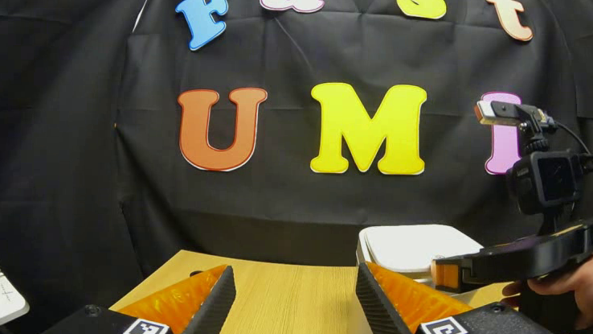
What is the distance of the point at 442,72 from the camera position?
622 mm

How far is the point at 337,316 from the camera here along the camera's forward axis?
465 mm

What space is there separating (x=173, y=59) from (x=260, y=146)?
44.4cm

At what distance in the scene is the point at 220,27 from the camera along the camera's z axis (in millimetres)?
671

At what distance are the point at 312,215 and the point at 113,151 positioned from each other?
2.353ft

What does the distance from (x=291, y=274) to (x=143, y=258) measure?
2.076 feet

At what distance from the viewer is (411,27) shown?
60.9cm

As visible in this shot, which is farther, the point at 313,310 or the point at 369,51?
the point at 369,51

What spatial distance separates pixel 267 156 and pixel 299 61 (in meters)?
0.317

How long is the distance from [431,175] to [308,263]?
48.1 centimetres

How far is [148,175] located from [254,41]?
592 millimetres

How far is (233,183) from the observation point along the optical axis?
73.6cm

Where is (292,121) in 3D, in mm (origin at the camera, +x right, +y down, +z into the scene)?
(-10, -140, 693)

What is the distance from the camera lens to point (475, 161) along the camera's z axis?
632mm

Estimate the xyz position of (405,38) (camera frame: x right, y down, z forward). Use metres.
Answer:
(0.318, -0.428, 0.618)

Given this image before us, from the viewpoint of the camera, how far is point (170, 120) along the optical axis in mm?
726

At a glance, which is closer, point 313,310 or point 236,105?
point 313,310

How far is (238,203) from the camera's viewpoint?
744mm

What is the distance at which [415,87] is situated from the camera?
25.06 inches

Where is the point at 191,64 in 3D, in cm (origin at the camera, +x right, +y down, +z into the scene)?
(-32.8, -35.8, 69.4)

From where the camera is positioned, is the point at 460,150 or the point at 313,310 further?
the point at 460,150
